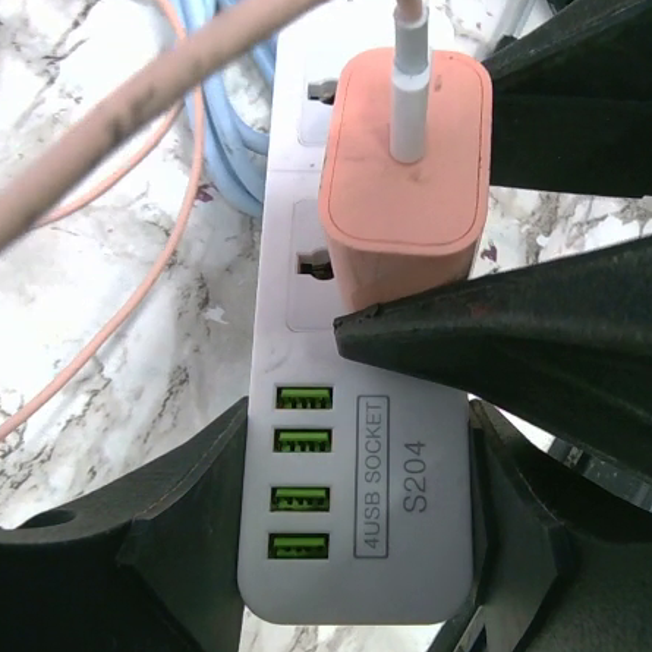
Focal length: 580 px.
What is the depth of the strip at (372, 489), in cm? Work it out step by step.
Actual size ≈ 3.3 cm
Endpoints: (372, 396), (372, 557)
Size in pixels = 557 − 396 = 161 px
Depth = focal length × actual size / size in pixels = 580 × 3.3 / 161 = 11.9 cm
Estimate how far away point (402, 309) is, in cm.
10.4
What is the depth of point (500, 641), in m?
0.10
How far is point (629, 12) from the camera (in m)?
0.09
